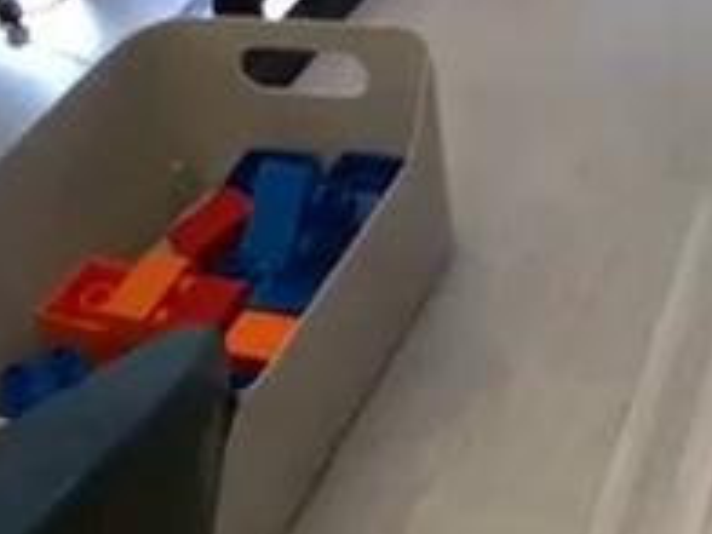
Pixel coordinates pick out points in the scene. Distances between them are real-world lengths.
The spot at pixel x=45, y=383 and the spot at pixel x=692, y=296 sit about 22.2cm from each other.
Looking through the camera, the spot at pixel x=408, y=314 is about 41.6cm away.
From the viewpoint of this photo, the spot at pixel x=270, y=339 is 38.1cm away.
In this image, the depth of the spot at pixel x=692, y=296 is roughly 40.0cm.
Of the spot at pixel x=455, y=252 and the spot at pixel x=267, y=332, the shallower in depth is the spot at pixel x=267, y=332.
